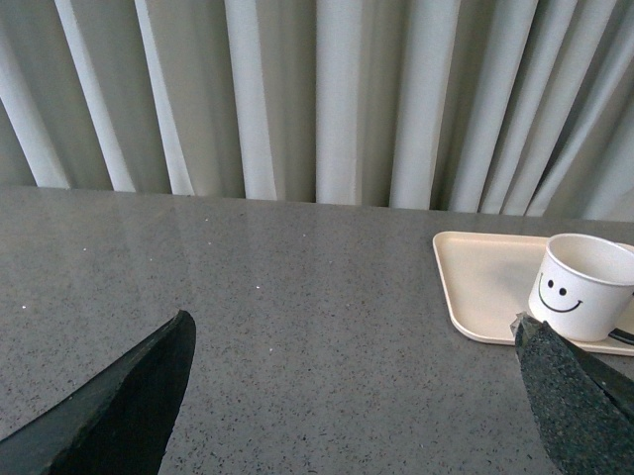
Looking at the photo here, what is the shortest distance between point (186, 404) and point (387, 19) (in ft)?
1.77

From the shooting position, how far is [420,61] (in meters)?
0.55

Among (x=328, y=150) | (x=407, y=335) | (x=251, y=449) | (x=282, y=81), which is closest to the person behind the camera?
(x=251, y=449)

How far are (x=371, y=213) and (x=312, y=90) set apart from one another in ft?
0.73

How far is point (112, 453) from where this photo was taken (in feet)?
0.22

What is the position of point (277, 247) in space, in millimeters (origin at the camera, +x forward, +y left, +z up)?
(578, 56, -6)

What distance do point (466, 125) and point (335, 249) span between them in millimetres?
288

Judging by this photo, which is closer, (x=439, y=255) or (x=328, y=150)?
(x=439, y=255)

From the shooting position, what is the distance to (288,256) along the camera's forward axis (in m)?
0.56

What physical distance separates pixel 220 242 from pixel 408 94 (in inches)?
14.04

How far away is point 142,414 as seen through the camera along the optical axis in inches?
2.97

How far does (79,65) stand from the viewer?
594mm

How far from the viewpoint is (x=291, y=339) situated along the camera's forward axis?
42.0 centimetres

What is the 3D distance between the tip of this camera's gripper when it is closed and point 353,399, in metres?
0.29

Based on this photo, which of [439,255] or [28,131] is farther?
[28,131]

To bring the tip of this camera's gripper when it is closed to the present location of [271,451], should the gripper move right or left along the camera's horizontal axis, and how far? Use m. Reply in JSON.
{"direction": "left", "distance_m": 0.045}

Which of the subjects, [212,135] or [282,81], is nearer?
[282,81]

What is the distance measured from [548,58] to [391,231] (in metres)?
0.31

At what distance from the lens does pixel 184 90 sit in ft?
2.01

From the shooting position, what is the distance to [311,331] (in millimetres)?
432

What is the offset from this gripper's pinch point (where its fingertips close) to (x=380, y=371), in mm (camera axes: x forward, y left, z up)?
(284, -54, -104)

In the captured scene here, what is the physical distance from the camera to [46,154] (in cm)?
70.8

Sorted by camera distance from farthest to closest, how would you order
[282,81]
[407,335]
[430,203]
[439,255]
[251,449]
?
1. [430,203]
2. [282,81]
3. [439,255]
4. [407,335]
5. [251,449]

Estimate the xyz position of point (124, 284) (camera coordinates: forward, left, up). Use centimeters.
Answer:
(50.1, 24.4, -5.2)

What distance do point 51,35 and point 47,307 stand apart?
44.0 centimetres

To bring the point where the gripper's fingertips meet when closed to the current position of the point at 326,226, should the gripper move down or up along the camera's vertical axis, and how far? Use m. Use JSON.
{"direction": "up", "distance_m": 0.050}

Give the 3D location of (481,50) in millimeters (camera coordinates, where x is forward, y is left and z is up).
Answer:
(553, -234, 272)
